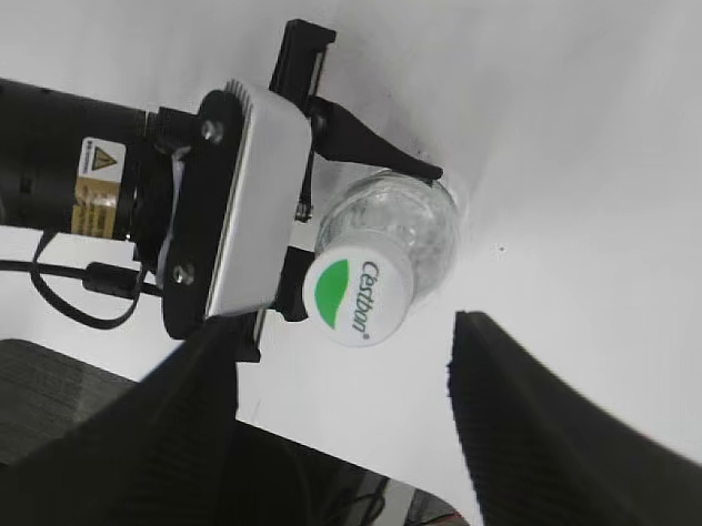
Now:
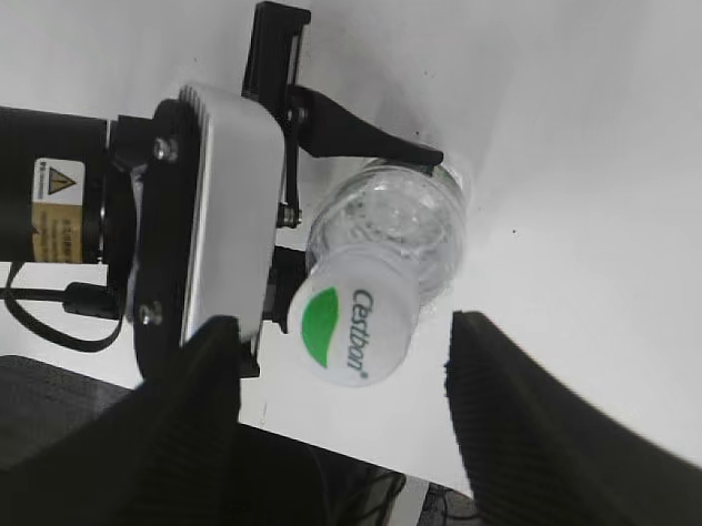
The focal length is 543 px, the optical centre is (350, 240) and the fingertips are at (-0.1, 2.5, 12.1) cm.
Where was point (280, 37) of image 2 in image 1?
[308, 51]
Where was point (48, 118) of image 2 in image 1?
[93, 103]
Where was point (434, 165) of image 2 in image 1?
[433, 180]
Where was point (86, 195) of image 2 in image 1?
[124, 175]
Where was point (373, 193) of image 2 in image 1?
[380, 193]
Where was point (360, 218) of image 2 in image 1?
[365, 216]
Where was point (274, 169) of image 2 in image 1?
[301, 161]
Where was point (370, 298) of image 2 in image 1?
[377, 269]
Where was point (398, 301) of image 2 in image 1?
[400, 272]
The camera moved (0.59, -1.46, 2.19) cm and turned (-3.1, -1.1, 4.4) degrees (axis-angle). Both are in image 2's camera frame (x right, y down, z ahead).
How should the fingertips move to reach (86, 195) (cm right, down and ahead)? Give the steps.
In image 1: (124, 175)
Lens distortion: small
Corrected for the turn = (124, 175) rotated by (3.1, 1.1, -4.4) degrees = (129, 163)
Parallax in x = 129 - 86 = 43 px
Pixels from centre = 129 - 350 = -221 px
Depth = (focal length · move right - pixels from centre · move ahead) / parallax = (543 · 0.59 - (-221) · 2.19) / 43 = (320.37 - (-483.99)) / 43 = 804.36 / 43 = 18.7 cm
Right of the camera = (x - centre x) · depth / focal length = (86 - 350) · 18.7 / 543 = -9.1 cm
Down from the camera = (y - centre y) · depth / focal length = (195 - 240) · 18.7 / 543 = -1.5 cm
Offset = (right, down, depth) - fingertips = (-9.1, -1.5, 18.7) - (-0.1, 2.5, 12.1) = (-9.0, -4.0, 6.6) cm
Between the fingers? no
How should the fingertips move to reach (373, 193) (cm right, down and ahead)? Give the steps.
In image 1: (380, 193)
Lens distortion: small
Corrected for the turn = (380, 193) rotated by (3.1, 1.1, -4.4) degrees = (386, 161)
Parallax in y = 161 - 193 = -32 px
Pixels from centre = 161 - 240 = -79 px
Depth = (focal length · move down - pixels from centre · move ahead) / parallax = (543 · (-1.46) - (-79) · 2.19) / (-32) = (-792.78 - (-173.01)) / (-32) = -619.77 / (-32) = 19.4 cm
Right of the camera = (x - centre x) · depth / focal length = (373 - 350) · 19.4 / 543 = 0.8 cm
Down from the camera = (y - centre y) · depth / focal length = (193 - 240) · 19.4 / 543 = -1.7 cm
Offset = (right, down, depth) - fingertips = (0.8, -1.7, 19.4) - (-0.1, 2.5, 12.1) = (0.9, -4.2, 7.3) cm
Between the fingers? no
